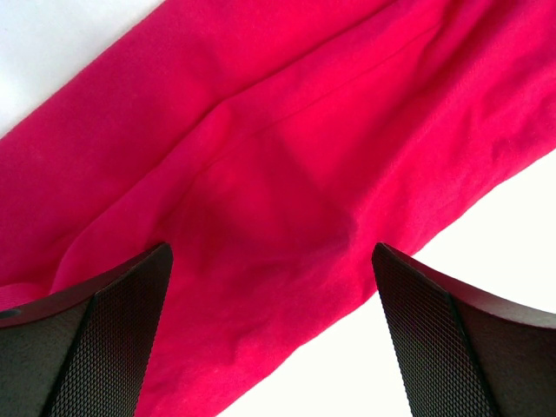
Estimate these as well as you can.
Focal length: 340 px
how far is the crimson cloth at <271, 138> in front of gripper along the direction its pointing 1.7 inches
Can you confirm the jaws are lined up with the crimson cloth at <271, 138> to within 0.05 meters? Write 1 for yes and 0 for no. 1
